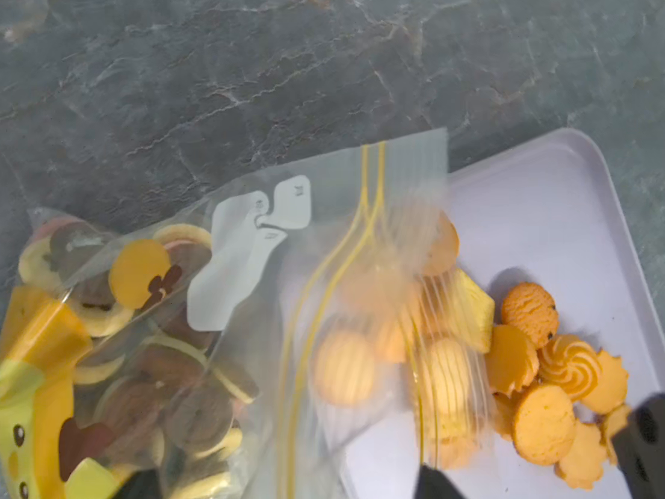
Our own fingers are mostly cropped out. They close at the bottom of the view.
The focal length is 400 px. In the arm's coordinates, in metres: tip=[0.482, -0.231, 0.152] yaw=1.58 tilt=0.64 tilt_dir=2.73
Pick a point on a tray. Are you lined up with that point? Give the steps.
Tray: at (532, 204)
Where the gripper would land if it went straight down: (232, 420)
Error right in the image ≈ 0.226 m
Error up in the image ≈ 0.111 m
Image right, in the arm's axes = (cos(yaw), sin(yaw)) = (cos(1.58), sin(1.58)) = (-0.009, 1.000)
Image up, in the arm's axes = (-sin(yaw), cos(yaw)) = (-1.000, -0.009)
Move = error right × image right + error up × image up = 0.226 × (-0.009, 1.000) + 0.111 × (-1.000, -0.009) = (-0.113, 0.225) m
New position = tip + move = (0.482, -0.231) + (-0.113, 0.225) = (0.369, -0.006) m
Distance to move = √((-0.113)² + 0.225²) = 0.252 m
Lined up (within 0.02 m)? 0.252 ≥ 0.02, so no
